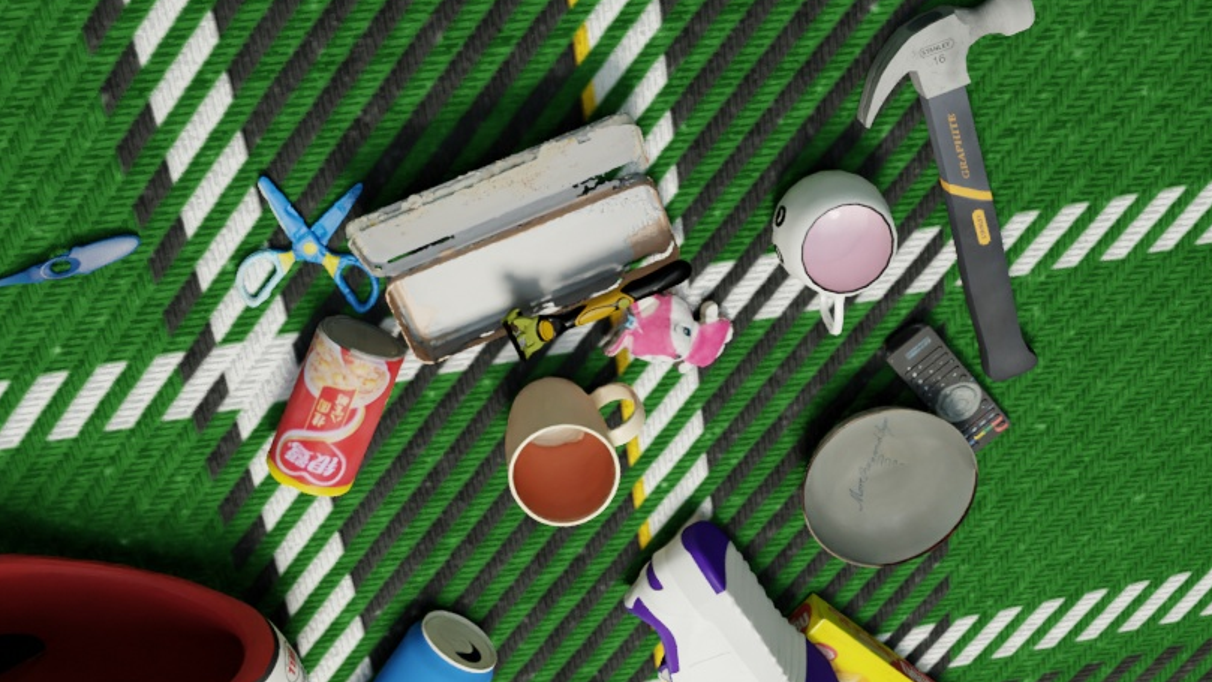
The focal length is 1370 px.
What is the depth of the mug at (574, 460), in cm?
104.2
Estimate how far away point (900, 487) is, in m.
1.109
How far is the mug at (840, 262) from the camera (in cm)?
103.4
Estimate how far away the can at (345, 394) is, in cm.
101.7
